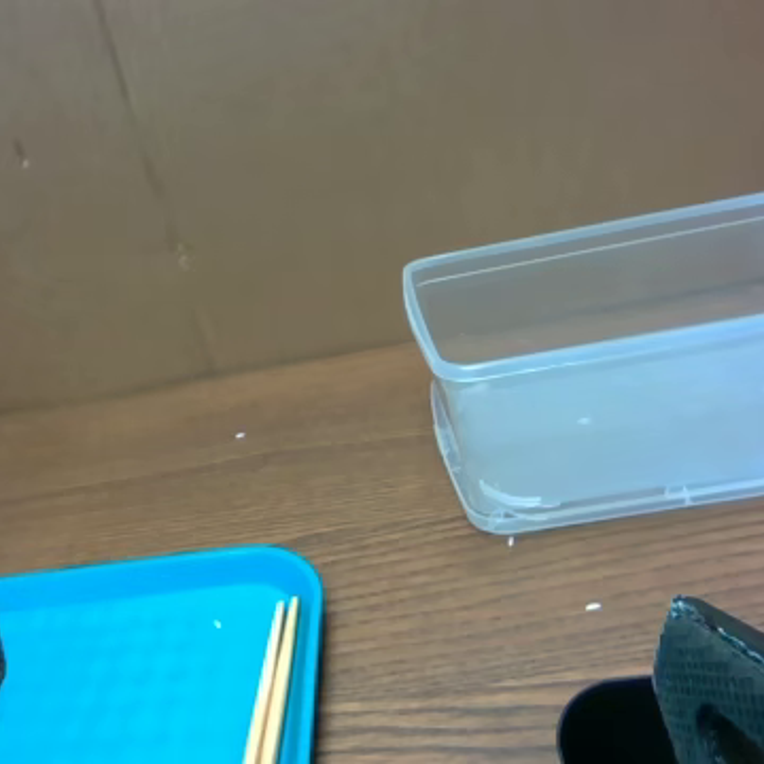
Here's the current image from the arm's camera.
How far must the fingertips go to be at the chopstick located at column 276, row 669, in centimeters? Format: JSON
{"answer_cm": 24.3}

